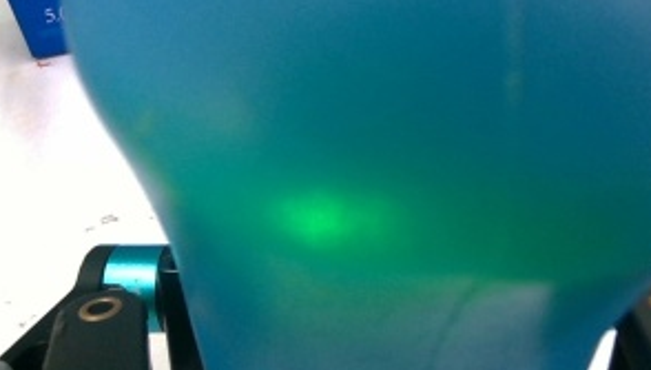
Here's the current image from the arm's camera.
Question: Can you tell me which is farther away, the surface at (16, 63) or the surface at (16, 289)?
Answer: the surface at (16, 63)

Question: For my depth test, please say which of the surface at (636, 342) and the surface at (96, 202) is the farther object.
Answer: the surface at (96, 202)

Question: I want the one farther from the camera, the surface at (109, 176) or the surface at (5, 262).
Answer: the surface at (109, 176)

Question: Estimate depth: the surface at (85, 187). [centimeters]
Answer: about 24.2 cm

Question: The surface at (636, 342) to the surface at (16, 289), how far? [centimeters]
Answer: about 21.4 cm

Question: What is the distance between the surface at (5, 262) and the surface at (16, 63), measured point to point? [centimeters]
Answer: about 20.1 cm

